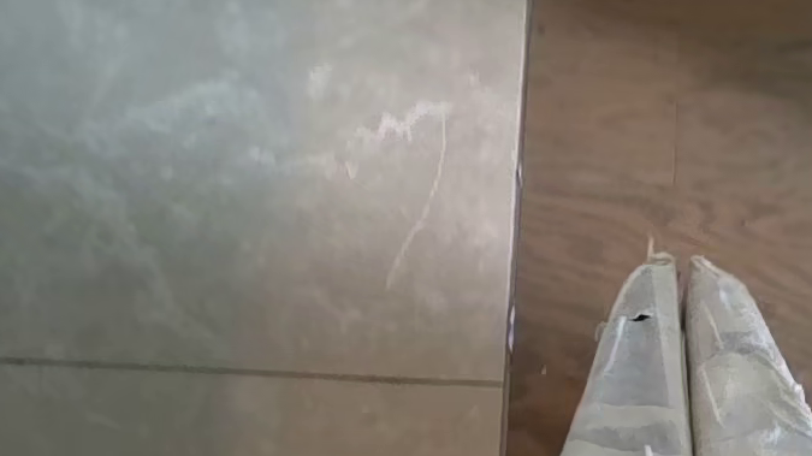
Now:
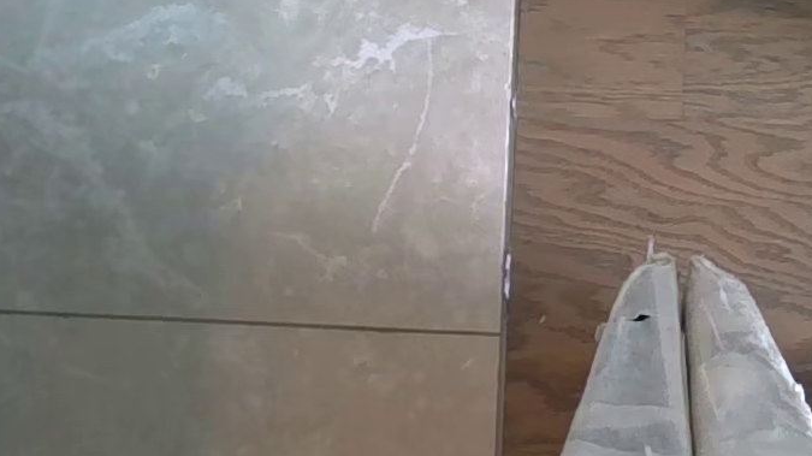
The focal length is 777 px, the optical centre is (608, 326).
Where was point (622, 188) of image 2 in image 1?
[619, 248]
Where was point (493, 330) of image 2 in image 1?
[497, 380]
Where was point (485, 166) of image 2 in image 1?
[491, 228]
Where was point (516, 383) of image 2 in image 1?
[517, 431]
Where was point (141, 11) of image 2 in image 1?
[181, 87]
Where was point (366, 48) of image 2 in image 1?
[386, 121]
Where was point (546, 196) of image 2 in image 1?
[549, 256]
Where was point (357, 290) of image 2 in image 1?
[370, 342]
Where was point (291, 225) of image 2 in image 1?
[310, 281]
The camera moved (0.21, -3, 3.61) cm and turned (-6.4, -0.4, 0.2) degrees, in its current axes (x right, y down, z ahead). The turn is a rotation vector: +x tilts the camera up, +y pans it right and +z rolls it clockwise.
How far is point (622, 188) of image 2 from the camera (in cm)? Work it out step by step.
Match in image 1: (619, 248)
Lens distortion: small
With the camera's turn undone = (619, 248) rotated by (6.4, 0.4, -0.2) degrees = (624, 159)
Shift in y = 159 − 188 = -29 px
Pixels from centre = 159 − 326 = -167 px
Depth = (focal length × move down − pixels from centre × move ahead) ÷ shift = (777 × (-3) − (-167) × 3.61) ÷ (-29) = (-2331 − (-602.87)) ÷ (-29) = -1728.13 ÷ (-29) = 59.6 cm
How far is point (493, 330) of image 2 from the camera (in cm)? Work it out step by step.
Match in image 1: (497, 380)
Lens distortion: small
With the camera's turn undone = (497, 380) rotated by (6.4, 0.4, -0.2) degrees = (503, 293)
Shift in y = 293 − 330 = -37 px
Pixels from centre = 293 − 326 = -33 px
Depth = (focal length × move down − pixels from centre × move ahead) ÷ shift = (777 × (-3) − (-33) × 3.61) ÷ (-37) = (-2331 − (-119.13)) ÷ (-37) = -2211.87 ÷ (-37) = 59.8 cm
